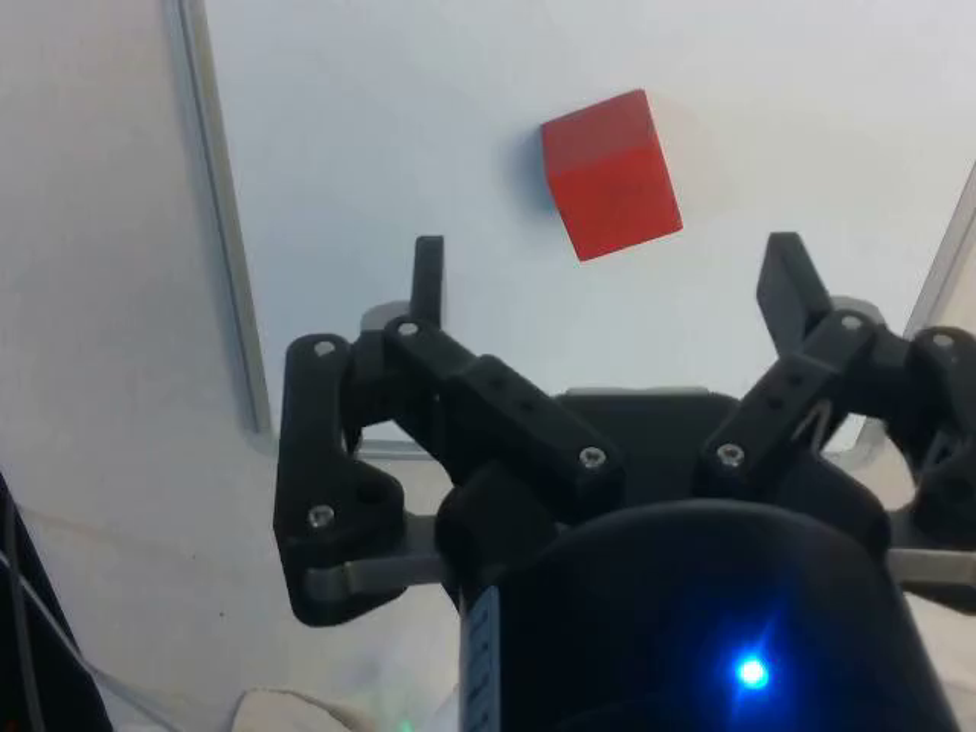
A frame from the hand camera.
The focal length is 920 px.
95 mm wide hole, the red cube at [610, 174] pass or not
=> yes
